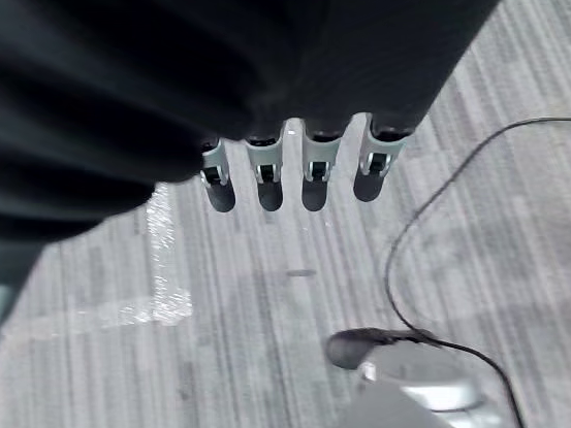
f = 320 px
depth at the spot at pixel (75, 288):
66cm
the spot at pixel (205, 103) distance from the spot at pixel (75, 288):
76cm
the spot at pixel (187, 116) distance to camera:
6cm
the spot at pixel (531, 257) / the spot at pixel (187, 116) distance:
71cm
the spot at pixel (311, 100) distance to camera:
9cm
